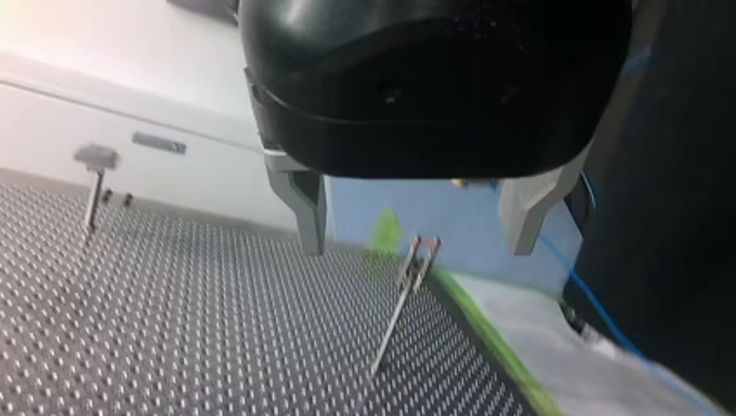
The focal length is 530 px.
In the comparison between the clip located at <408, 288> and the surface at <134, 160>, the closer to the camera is the clip located at <408, 288>.
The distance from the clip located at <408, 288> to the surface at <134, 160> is 92 cm.
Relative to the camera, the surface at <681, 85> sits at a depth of 96 cm.
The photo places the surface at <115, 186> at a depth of 124 cm.
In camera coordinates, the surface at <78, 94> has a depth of 120 cm.
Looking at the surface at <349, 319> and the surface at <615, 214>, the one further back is the surface at <615, 214>.
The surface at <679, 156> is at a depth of 93 cm.
